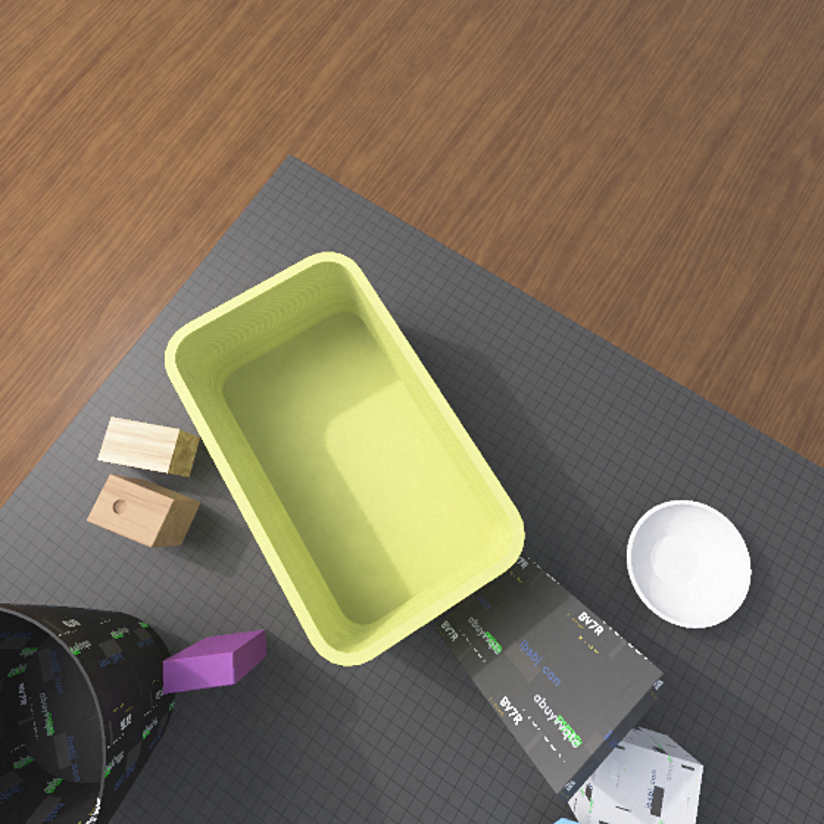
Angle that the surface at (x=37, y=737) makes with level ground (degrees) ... 0
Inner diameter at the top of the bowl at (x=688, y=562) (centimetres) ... 9.8
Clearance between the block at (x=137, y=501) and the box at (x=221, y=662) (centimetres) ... 8.4
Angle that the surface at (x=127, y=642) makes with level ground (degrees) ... 79
